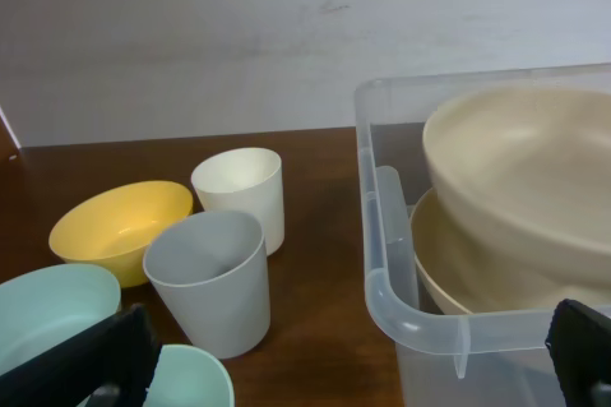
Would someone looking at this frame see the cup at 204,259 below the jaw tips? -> no
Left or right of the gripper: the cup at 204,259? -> left
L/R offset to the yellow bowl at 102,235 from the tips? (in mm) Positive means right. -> -246
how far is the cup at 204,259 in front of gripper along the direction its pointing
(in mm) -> 172
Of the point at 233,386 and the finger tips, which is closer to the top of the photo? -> the finger tips
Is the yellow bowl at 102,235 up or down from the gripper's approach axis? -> down
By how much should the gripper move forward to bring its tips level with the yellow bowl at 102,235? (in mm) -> 261
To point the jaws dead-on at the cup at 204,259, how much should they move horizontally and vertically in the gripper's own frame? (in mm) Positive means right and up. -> -110, -112
